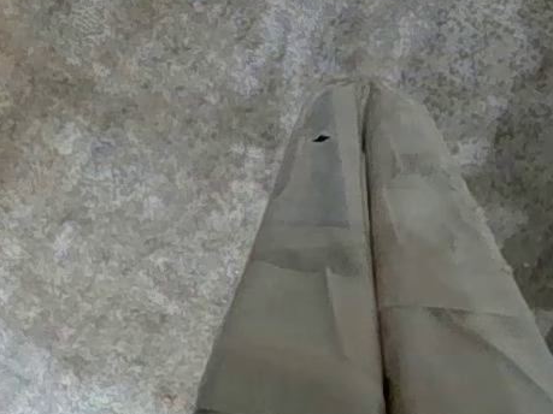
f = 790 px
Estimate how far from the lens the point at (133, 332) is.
54 centimeters
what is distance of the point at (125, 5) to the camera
48 centimeters
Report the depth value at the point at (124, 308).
54 centimeters
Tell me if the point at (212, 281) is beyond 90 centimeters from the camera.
no
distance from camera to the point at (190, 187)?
51 centimeters
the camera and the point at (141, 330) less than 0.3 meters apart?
no
